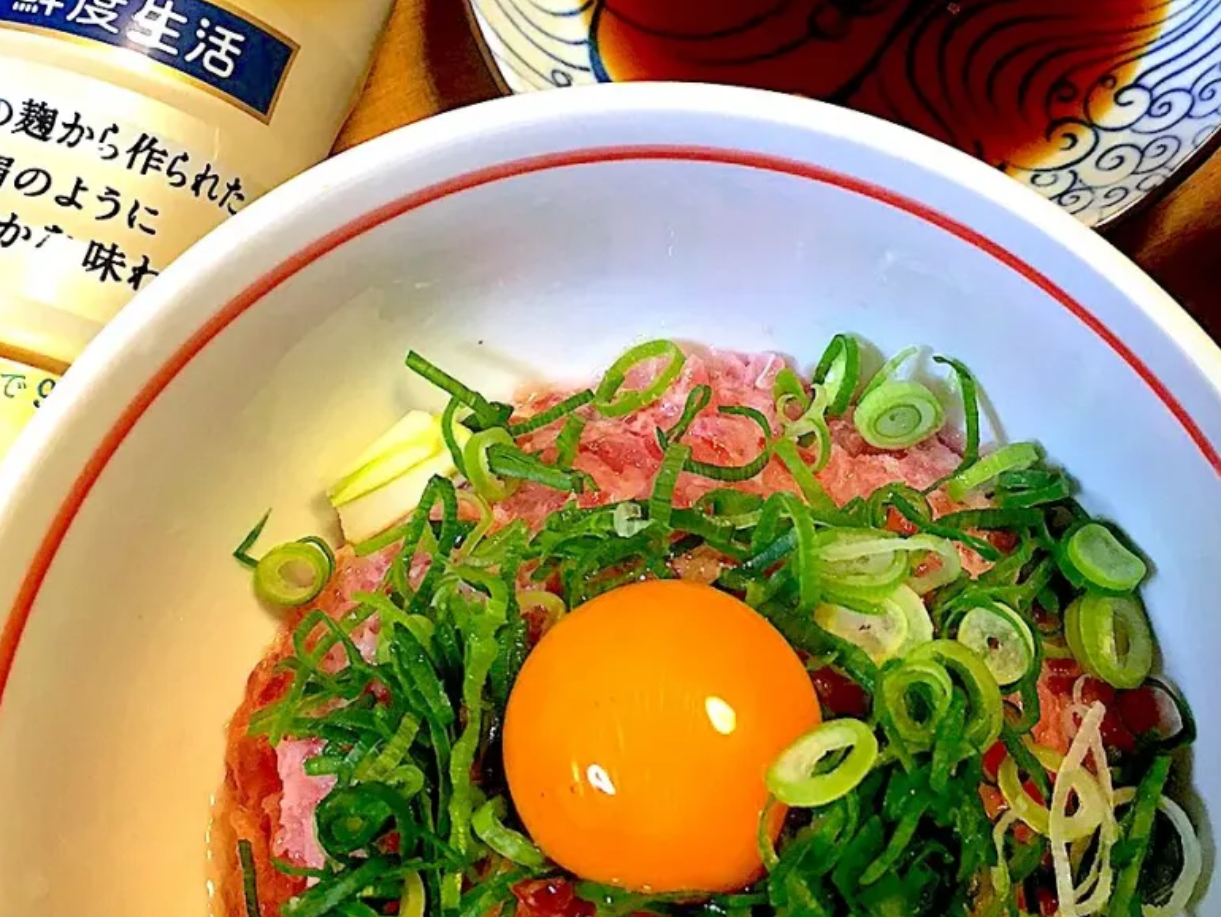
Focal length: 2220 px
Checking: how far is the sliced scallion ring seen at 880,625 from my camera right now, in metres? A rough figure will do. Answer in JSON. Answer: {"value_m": 0.28}
